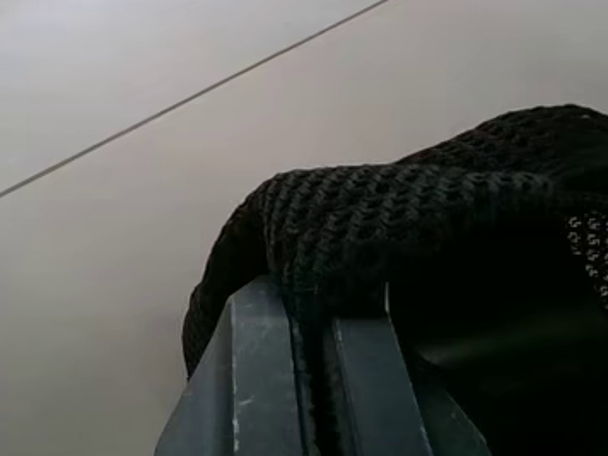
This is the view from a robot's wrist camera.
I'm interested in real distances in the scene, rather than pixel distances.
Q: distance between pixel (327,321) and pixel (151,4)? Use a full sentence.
The Euclidean distance from pixel (327,321) to pixel (151,4) measures 0.28 m.

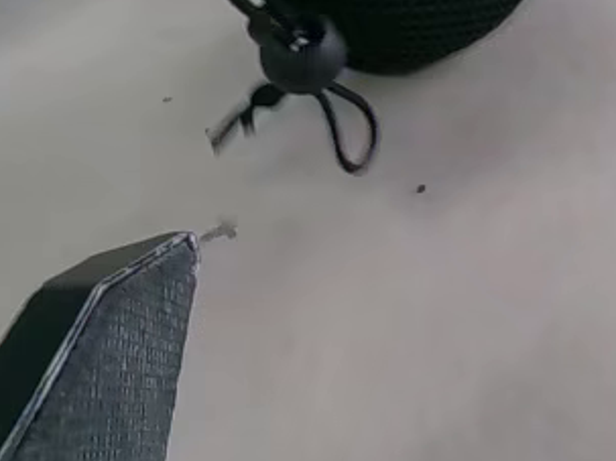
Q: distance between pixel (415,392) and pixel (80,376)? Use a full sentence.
The Euclidean distance from pixel (415,392) to pixel (80,376) measures 0.09 m.

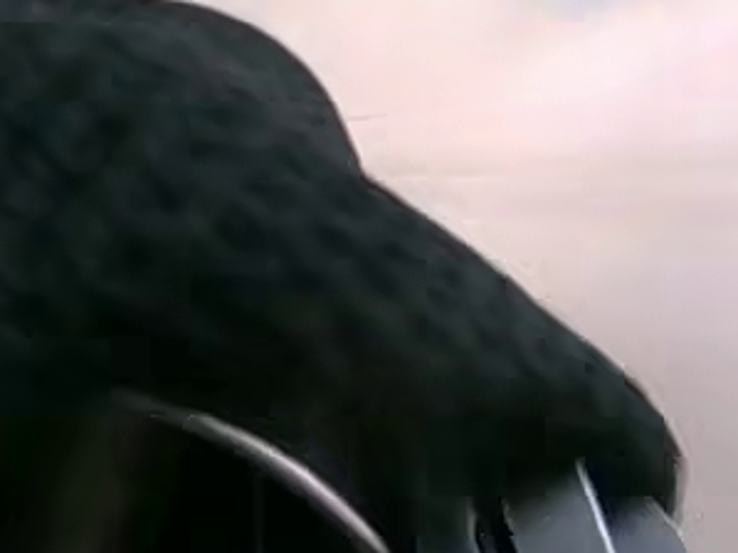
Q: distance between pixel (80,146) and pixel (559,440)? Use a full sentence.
The Euclidean distance from pixel (80,146) to pixel (559,440) measures 0.04 m.

